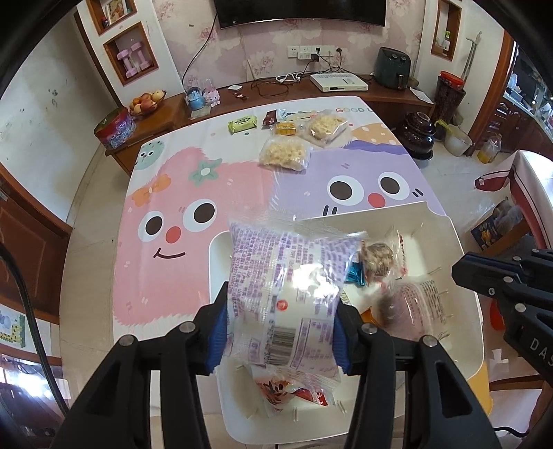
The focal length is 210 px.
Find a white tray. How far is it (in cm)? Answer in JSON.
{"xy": [432, 245], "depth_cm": 25.1}
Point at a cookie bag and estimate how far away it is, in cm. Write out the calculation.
Pixel: (287, 152)
Endpoints: (262, 147), (310, 156)
Size in the image = sqrt((310 - 262)**2 + (156 - 147)**2) = 49 px
Real size ~ 8.9 cm
Depth = focal length * real size / size in the image = 210 * 8.9 / 49 = 38.1 cm
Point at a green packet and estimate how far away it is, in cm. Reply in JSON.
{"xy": [248, 122], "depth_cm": 44.4}
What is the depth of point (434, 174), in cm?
114.3
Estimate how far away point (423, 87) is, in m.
1.097
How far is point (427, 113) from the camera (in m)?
1.071
